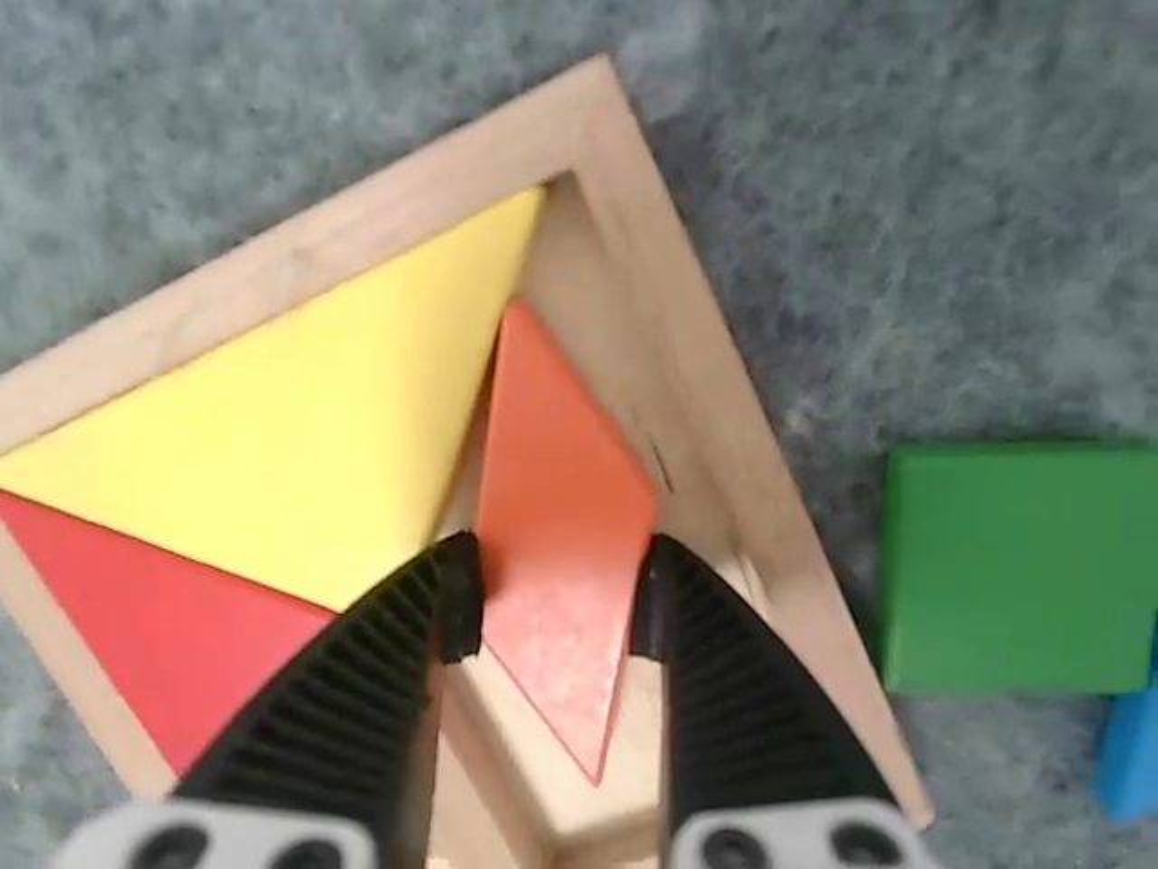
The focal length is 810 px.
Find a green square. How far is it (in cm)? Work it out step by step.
Location: (1014, 569)
Opposite edges: (1017, 690), (1019, 443)
Span in the image = sqrt((1019 - 1017)**2 + (690 - 443)**2) = 247 px
Physical span ~ 3.6 cm
Depth = focal length * physical span / span in the image = 810 * 3.6 / 247 = 11.8 cm
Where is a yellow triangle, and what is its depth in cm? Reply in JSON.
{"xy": [310, 453], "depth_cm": 11.8}
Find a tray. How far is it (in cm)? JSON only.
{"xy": [704, 415], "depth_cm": 11.1}
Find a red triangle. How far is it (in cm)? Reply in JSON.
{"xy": [163, 625], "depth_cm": 12.8}
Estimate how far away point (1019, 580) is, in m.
0.112
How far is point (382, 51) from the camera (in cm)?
11.1
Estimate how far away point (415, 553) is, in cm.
12.1
